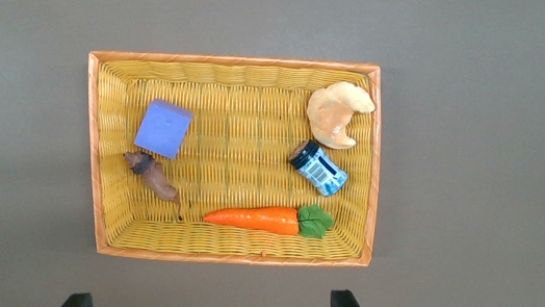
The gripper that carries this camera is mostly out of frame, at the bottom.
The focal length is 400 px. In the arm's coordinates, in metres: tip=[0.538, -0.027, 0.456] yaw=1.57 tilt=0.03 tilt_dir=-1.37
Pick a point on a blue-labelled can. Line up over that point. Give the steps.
Blue-labelled can: at (311, 161)
Where the gripper would land: (238, 154)
Gap right in the picture: about 0.104 m
Gap up in the picture: about -0.007 m
Picture right, in the arm's axes = (cos(yaw), sin(yaw)) = (cos(1.57), sin(1.57)) = (0.001, 1.000)
Picture up, in the arm's axes = (-sin(yaw), cos(yaw)) = (-1.000, 0.001)
Move = gap right * picture right + gap up * picture up = 0.104 * (0.001, 1.000) + (-0.007) * (-1.000, 0.001) = (0.007, 0.104) m
Target = tip + move = (0.538, -0.027) + (0.007, 0.104) = (0.545, 0.077) m
Distance to move = sqrt(0.007^2 + 0.104^2) = 0.104 m
Lined up to begin with (within 0.02 m)? 0.104 >= 0.02, so no
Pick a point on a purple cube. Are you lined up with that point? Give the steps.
Purple cube: at (165, 123)
Where the gripper would land: (238, 154)
Gap right in the picture: about -0.095 m
Gap up in the picture: about 0.051 m
Picture right, in the arm's axes = (cos(yaw), sin(yaw)) = (cos(1.57), sin(1.57)) = (0.001, 1.000)
Picture up, in the arm's axes = (-sin(yaw), cos(yaw)) = (-1.000, 0.001)
Move = gap right * picture right + gap up * picture up = -0.095 * (0.001, 1.000) + 0.051 * (-1.000, 0.001) = (-0.051, -0.095) m
Target = tip + move = (0.538, -0.027) + (-0.051, -0.095) = (0.487, -0.122) m
Distance to move = sqrt((-0.051)^2 + (-0.095)^2) = 0.108 m
Lined up (within 0.02 m)? 0.108 >= 0.02, so no
